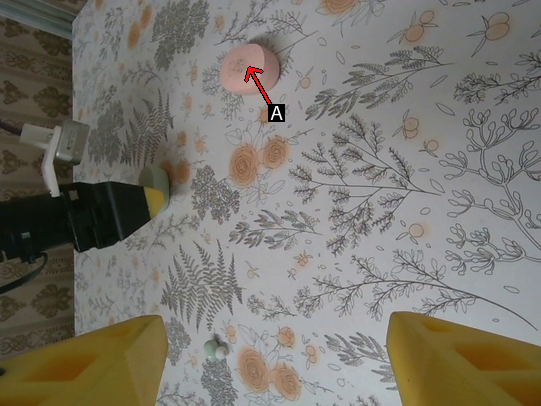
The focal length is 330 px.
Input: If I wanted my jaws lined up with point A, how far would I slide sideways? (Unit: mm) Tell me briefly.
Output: 19 mm left.
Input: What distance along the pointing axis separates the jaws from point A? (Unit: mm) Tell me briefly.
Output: About 235 mm, forward only.
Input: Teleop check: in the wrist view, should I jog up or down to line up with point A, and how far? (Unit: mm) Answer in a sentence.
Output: Go 56 mm up.
